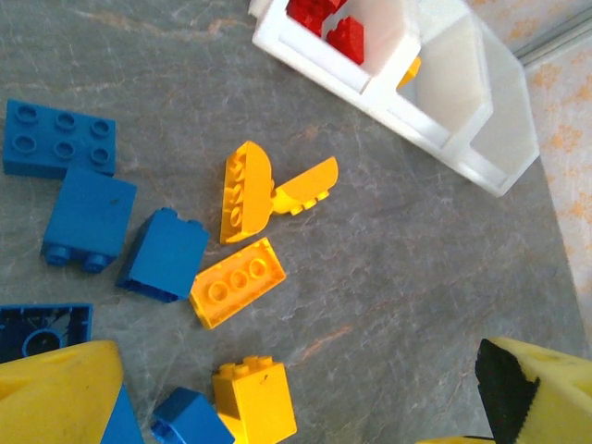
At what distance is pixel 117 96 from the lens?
22.5cm

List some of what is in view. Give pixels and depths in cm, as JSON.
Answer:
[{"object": "yellow brick", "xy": [256, 403], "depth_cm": 19.5}]

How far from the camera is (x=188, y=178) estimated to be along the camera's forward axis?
23.9 cm

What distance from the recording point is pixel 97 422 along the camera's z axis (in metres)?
0.087

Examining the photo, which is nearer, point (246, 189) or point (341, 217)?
point (246, 189)

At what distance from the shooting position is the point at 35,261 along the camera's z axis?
7.03 inches

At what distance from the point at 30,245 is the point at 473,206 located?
463 millimetres

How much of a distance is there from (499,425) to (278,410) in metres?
0.142

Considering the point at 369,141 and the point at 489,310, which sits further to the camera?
the point at 489,310

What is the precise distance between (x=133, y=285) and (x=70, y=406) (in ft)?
0.405

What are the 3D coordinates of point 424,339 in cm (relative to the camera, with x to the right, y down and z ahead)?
(12.4, 11.0, 33.9)

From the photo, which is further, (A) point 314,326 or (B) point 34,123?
(A) point 314,326

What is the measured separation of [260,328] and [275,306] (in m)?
0.019

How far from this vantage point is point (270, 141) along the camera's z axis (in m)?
0.290

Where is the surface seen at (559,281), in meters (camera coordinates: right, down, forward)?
(0.425, 0.093, 0.572)

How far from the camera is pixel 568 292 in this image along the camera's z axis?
0.583 meters

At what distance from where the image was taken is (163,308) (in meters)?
0.209

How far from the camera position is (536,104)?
0.744 metres
